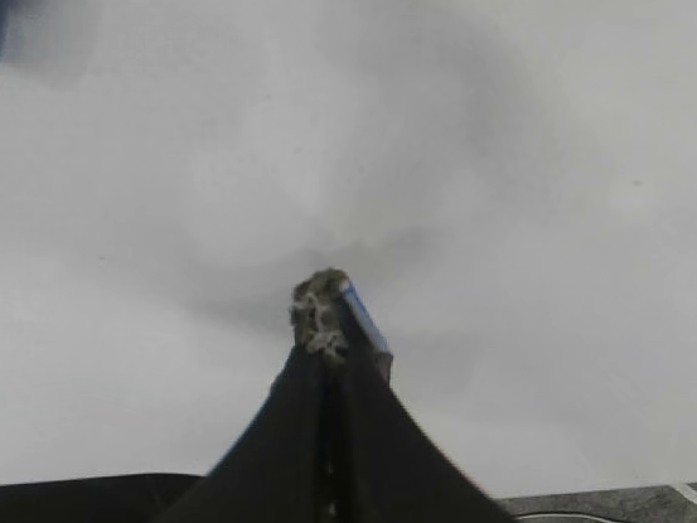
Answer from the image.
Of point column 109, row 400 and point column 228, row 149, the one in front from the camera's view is point column 228, row 149.
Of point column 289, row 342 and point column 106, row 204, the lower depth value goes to point column 106, row 204.
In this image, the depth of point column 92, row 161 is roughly 4.9 in.
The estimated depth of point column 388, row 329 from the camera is 6.1 in.
